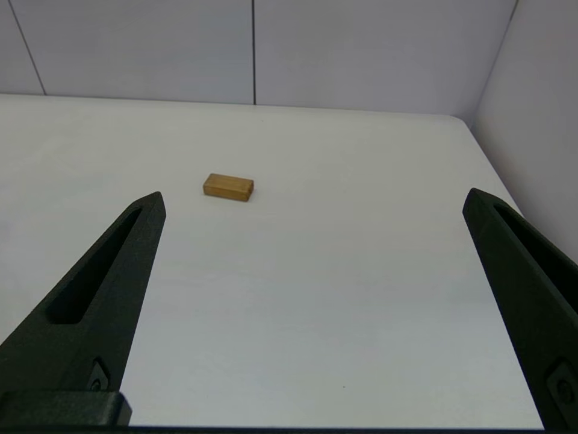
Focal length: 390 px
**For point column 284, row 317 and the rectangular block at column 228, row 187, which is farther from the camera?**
the rectangular block at column 228, row 187

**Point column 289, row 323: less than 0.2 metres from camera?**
no

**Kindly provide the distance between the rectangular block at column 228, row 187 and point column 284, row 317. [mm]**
approx. 192 millimetres

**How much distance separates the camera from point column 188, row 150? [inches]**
approx. 23 inches

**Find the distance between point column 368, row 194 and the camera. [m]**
approx. 0.50 metres

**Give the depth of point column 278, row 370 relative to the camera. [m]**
approx. 0.31 metres

